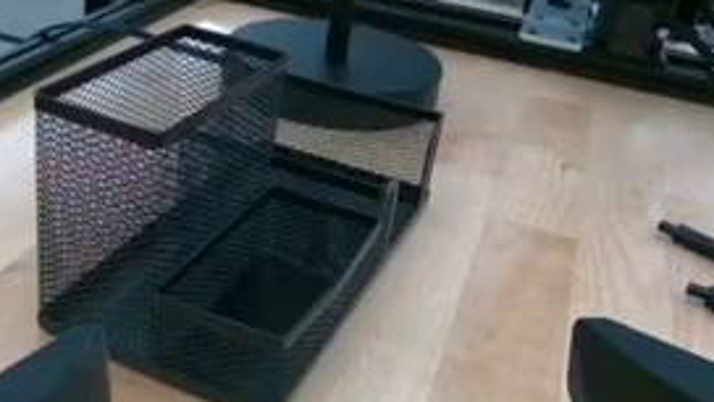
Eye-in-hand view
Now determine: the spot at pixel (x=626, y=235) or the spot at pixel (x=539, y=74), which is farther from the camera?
The spot at pixel (x=539, y=74)

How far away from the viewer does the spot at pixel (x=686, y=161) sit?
58.4 centimetres

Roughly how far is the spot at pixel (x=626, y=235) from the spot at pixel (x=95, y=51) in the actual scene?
37.6 centimetres

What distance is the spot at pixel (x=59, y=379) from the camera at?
8.5 centimetres

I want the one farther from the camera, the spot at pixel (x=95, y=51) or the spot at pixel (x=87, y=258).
The spot at pixel (x=95, y=51)

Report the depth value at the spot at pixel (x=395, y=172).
46.7 centimetres

